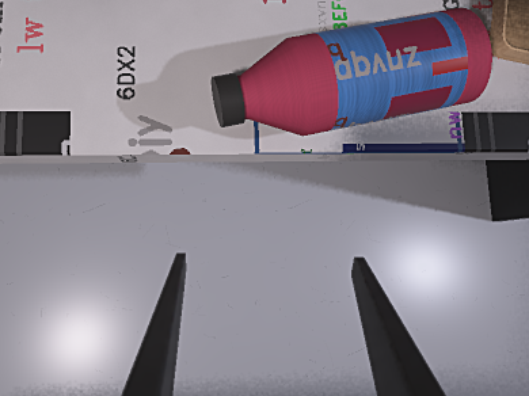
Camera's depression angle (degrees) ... 78 deg
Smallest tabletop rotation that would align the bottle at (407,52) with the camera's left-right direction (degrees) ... 13 deg
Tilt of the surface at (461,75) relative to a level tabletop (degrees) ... 38 deg
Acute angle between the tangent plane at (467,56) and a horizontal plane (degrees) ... 18 deg
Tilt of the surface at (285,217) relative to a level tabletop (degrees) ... 0 deg
